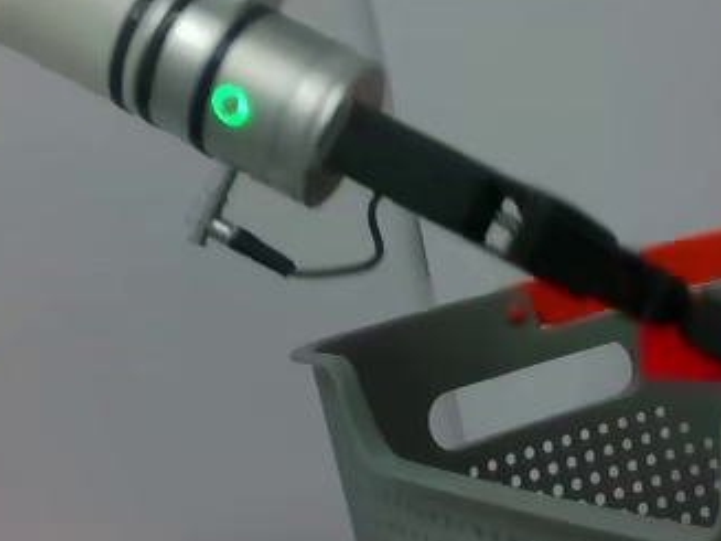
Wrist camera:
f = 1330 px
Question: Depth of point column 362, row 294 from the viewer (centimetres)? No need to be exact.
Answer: 92

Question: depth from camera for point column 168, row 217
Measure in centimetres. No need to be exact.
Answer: 86

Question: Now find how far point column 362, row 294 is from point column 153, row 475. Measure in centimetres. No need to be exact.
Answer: 19

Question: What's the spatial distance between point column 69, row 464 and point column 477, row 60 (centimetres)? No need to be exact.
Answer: 36

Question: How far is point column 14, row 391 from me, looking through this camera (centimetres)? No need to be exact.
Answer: 82

